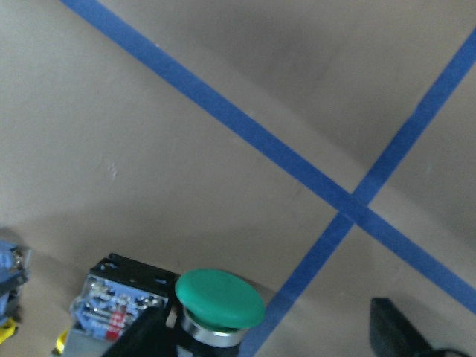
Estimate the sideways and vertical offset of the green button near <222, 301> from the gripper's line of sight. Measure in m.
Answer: 0.019 m left; 0.013 m up
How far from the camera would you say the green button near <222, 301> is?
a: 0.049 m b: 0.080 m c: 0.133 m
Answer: c
